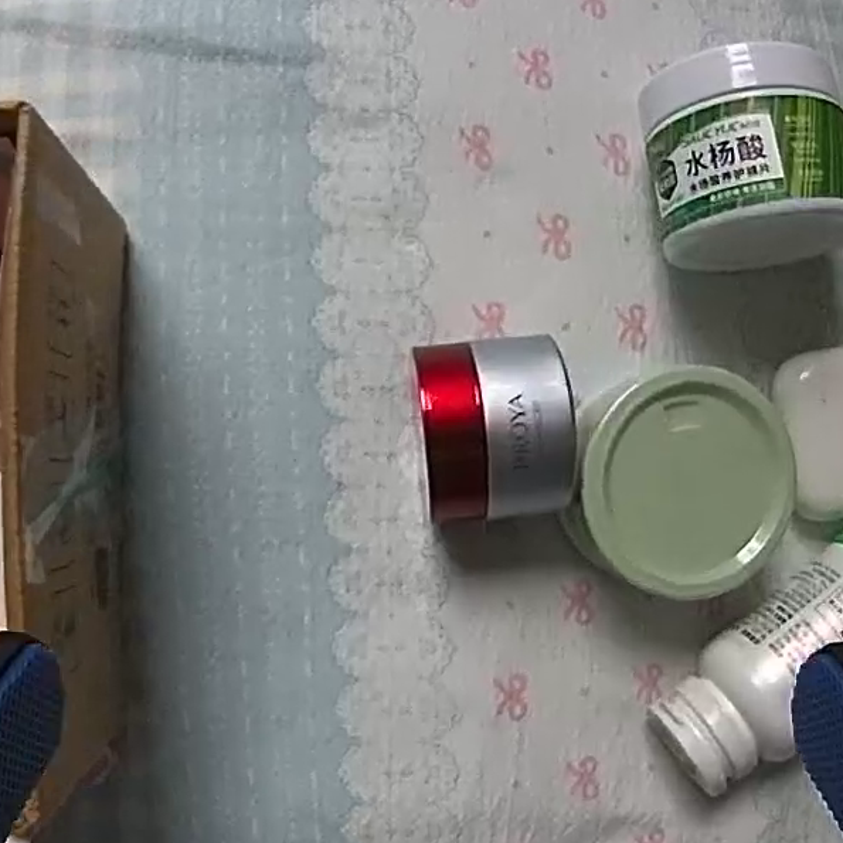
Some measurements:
Prompt: If a push sent the red-lidded jar at <498, 448> sliding away from the green-labelled jar at <760, 157>, which direction would it head from the camera's viewpoint, left or right?
Response: Left.

Prompt: If the red-lidded jar at <498, 448> were moved halfway toward the green-labelled jar at <760, 157>, would it then be right of the green-labelled jar at <760, 157> in the camera's view?
Response: No.

